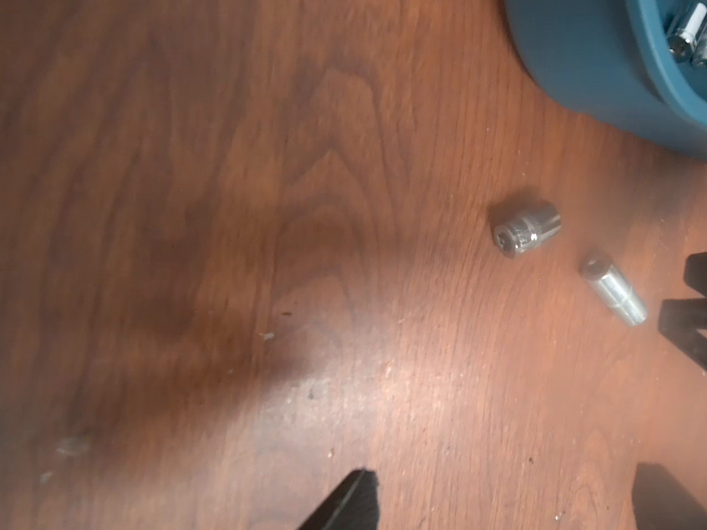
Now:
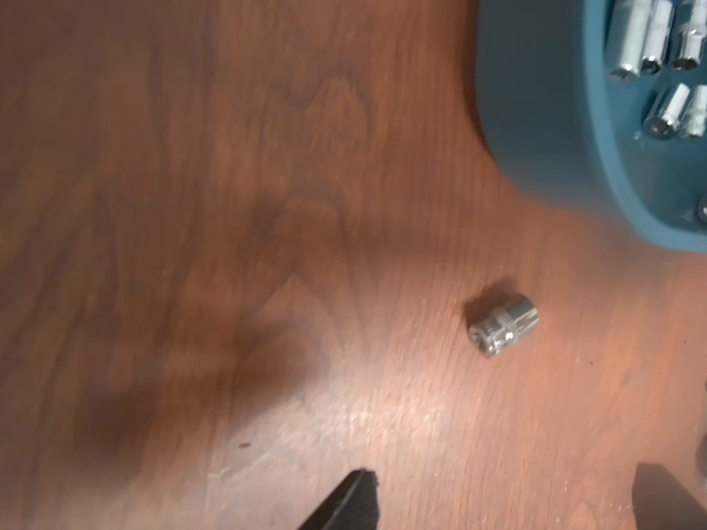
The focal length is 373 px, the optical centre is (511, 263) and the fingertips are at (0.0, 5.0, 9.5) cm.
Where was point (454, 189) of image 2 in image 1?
[481, 84]
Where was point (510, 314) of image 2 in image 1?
[535, 217]
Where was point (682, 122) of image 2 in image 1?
[699, 46]
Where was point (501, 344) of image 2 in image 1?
[526, 244]
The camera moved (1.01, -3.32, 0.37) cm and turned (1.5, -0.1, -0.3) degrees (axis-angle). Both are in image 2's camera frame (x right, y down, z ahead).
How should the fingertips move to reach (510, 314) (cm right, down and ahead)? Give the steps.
In image 1: (535, 217)
Lens distortion: small
Without the rotation = (535, 217) rotated by (-1.5, 0.1, 0.3) degrees = (536, 227)
Parallax in y = 227 - 314 = -87 px
Pixels from centre = 227 - 263 = -36 px
Depth = (focal length × move down - pixels from centre × move ahead) / parallax = (373 × (-3.32) - (-36) × 0.37) / (-87) = (-1238.36 - (-13.32)) / (-87) = -1225.04 / (-87) = 14.1 cm
Right of the camera = (x - centre x) × depth / focal length = (510 - 511) × 14.1 / 373 = 0.0 cm
Down from the camera = (y - centre y) × depth / focal length = (314 - 263) × 14.1 / 373 = 1.9 cm
Offset = (right, down, depth) - fingertips = (0.0, 1.9, 14.1) - (0.0, 5.0, 9.5) = (0.0, -3.1, 4.6) cm
Between the fingers? no
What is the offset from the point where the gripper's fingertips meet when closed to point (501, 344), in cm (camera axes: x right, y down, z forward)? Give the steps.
In image 1: (526, 244)
Lens distortion: small
Without the rotation = (526, 244) rotated by (-1.5, 0.1, 0.3) degrees = (527, 254)
Parallax in y = 254 - 344 = -90 px
Pixels from centre = 254 - 263 = -9 px
Depth = (focal length × move down - pixels from centre × move ahead) / parallax = (373 × (-3.32) - (-9) × 0.37) / (-90) = (-1238.36 - (-3.33)) / (-90) = -1235.03 / (-90) = 13.7 cm
Right of the camera ≈ -0.4 cm
Down from the camera ≈ 2.8 cm
Offset = (right, down, depth) - fingertips = (-0.4, 2.8, 13.7) - (0.0, 5.0, 9.5) = (-0.4, -2.2, 4.2) cm
Between the fingers? no
